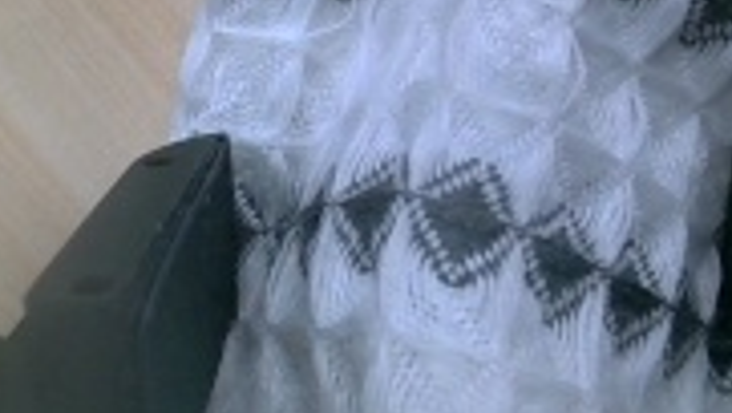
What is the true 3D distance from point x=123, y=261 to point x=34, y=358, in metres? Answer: Approximately 0.010 metres.
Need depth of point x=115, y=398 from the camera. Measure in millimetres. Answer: Approximately 67 millimetres.
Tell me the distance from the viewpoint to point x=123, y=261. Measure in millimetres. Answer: Approximately 72 millimetres.
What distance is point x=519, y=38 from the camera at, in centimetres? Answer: Approximately 7.5 centimetres.
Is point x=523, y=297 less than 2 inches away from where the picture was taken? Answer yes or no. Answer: No.
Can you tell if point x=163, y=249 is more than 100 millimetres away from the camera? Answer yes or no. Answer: No.
